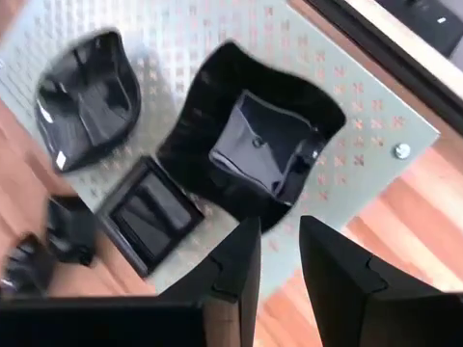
the wavy-rimmed black mini plate located at x=253, y=145 camera distance: 19 cm
gripper lateral delta to the wavy-rimmed black mini plate located at x=253, y=145: Left by 1 cm
